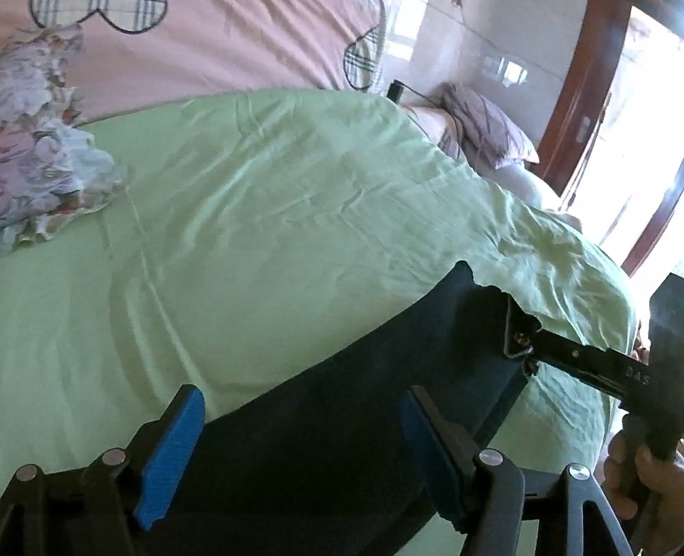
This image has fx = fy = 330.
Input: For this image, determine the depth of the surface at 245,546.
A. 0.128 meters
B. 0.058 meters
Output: A
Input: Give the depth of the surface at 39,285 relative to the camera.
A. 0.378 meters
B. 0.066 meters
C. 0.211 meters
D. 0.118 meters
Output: C
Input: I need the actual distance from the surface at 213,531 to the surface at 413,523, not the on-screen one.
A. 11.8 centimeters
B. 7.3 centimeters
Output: A
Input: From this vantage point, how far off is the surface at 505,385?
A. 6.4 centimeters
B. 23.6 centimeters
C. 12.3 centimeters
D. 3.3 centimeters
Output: B
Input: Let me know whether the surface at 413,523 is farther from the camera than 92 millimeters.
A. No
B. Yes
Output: B
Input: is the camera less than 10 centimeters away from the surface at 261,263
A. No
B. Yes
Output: A
